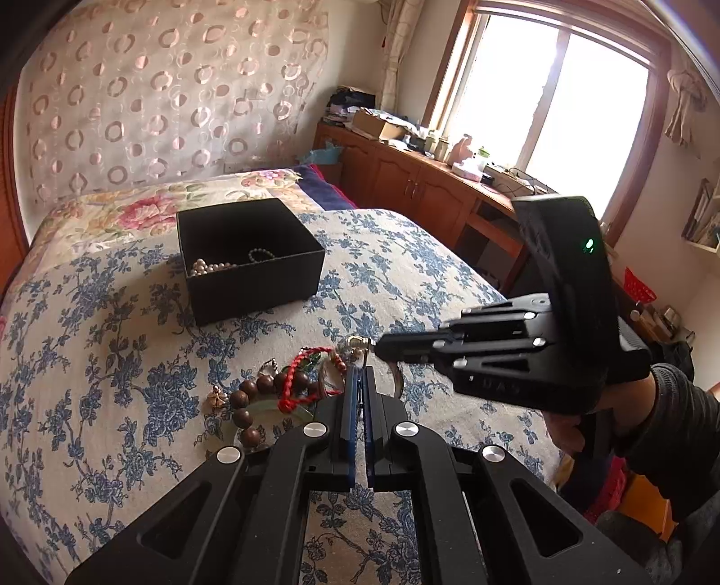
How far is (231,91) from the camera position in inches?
52.49

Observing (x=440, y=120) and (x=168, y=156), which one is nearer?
(x=168, y=156)

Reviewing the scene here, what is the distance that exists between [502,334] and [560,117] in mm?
1811

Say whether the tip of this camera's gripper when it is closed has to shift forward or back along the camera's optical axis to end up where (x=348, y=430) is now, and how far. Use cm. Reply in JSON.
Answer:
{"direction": "back", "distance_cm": 5.2}

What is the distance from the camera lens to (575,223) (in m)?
0.089

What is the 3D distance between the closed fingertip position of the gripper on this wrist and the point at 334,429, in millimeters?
48

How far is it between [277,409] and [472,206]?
4.442 ft

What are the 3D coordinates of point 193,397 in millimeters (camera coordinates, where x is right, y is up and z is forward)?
(-124, -68, 172)

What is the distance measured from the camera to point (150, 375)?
6.69 inches

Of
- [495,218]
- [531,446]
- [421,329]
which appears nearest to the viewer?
[531,446]

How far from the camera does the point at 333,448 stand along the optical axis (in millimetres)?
75

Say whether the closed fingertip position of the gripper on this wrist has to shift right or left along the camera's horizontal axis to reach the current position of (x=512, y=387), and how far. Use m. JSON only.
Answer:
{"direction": "right", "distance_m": 0.074}

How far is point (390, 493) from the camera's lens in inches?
6.24

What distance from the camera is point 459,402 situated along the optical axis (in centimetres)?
23.2

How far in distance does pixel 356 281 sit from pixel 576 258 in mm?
251

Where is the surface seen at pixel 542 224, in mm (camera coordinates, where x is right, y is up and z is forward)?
(79, 36, 98)

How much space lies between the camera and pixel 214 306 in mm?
214

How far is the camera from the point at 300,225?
278 mm

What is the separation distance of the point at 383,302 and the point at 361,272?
0.179ft

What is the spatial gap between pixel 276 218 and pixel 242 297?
13.2 centimetres

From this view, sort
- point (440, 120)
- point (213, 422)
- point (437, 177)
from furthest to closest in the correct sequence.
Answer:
1. point (440, 120)
2. point (437, 177)
3. point (213, 422)

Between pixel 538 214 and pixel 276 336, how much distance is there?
216 millimetres

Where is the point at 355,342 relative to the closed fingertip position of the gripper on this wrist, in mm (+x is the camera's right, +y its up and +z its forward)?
(-3, 1, 124)

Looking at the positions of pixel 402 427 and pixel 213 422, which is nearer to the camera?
pixel 402 427

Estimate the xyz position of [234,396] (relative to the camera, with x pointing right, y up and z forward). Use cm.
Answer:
(-8.3, -6.0, 16.5)

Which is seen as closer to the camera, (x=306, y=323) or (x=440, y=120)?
(x=306, y=323)

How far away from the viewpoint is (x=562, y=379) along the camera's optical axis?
0.099 m
